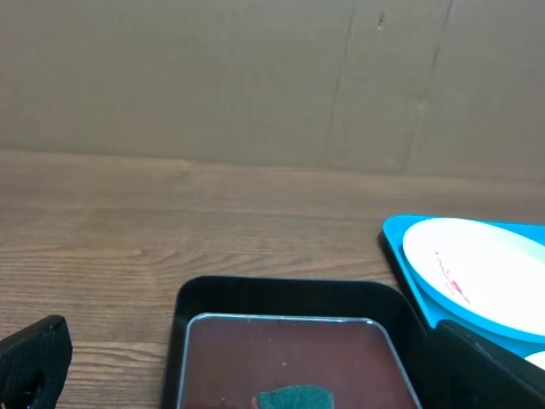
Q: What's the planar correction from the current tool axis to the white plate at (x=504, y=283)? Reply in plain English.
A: In the end effector's frame, pointing the fingers straight at the white plate at (x=504, y=283) calls for a shift of 27.2 cm to the right and 17.5 cm down.
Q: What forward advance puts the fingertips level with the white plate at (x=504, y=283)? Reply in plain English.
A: About 24.5 cm.
